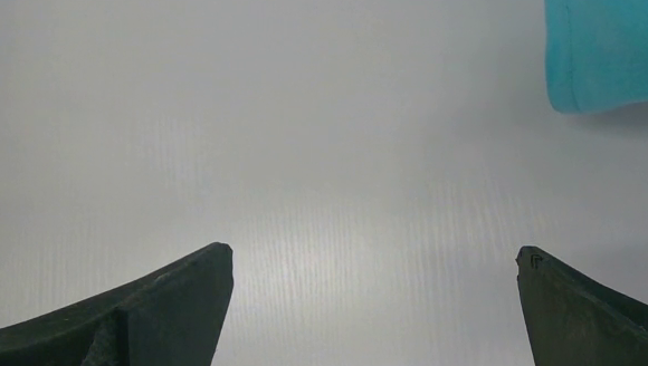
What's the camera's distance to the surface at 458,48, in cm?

Around 30.0cm.

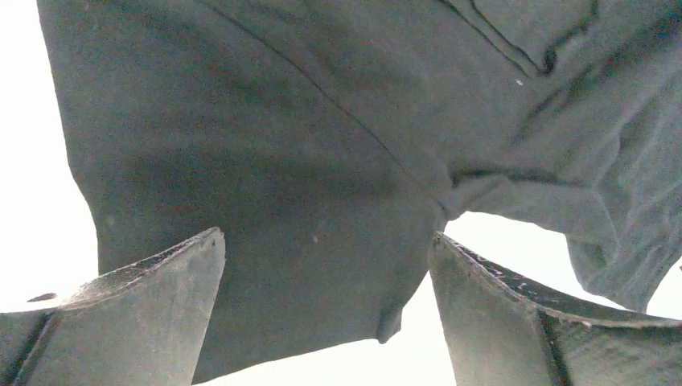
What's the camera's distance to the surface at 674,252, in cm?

Around 42.7cm.

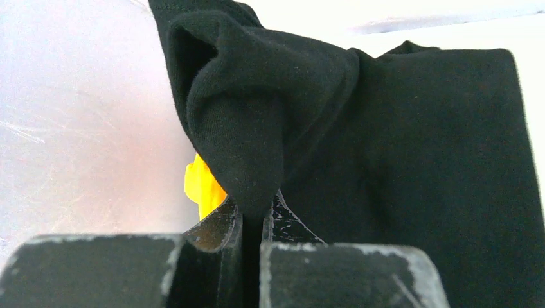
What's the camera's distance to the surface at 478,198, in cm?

Around 19.7cm.

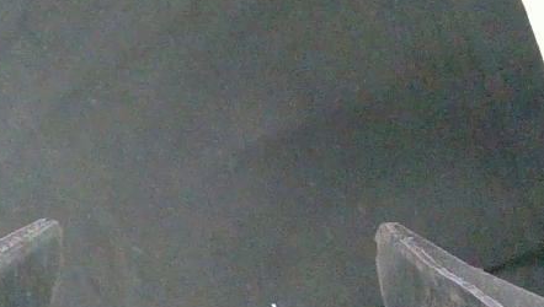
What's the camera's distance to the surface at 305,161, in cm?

Around 21.3cm.

